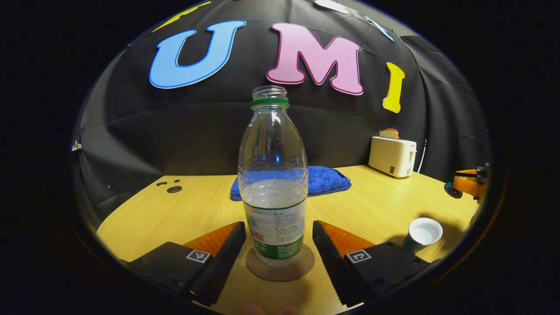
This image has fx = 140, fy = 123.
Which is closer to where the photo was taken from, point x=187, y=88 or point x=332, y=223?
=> point x=332, y=223
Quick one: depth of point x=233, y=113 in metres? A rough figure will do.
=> 0.19
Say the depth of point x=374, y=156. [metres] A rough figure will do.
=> 0.27
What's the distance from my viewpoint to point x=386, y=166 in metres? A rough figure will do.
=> 0.24
